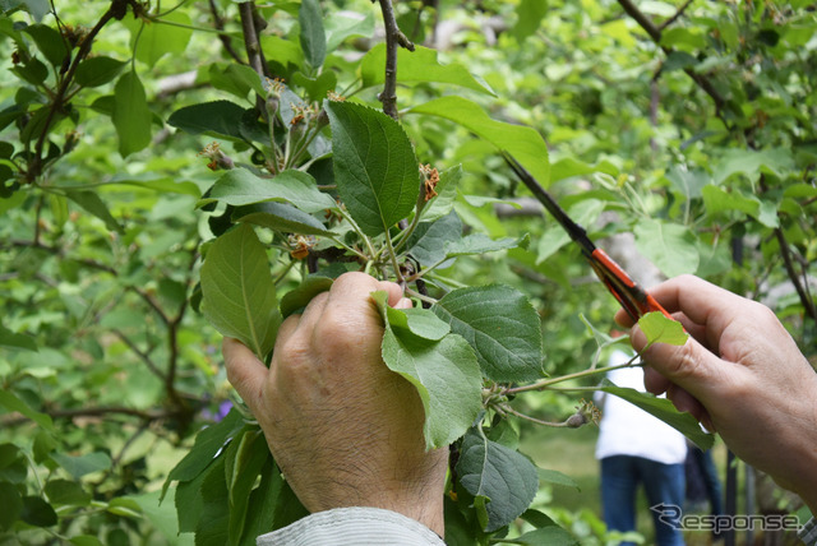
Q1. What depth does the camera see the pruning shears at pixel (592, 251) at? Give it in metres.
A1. 0.599

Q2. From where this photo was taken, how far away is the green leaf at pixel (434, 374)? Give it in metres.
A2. 0.432

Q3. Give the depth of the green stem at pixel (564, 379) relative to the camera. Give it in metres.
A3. 0.495

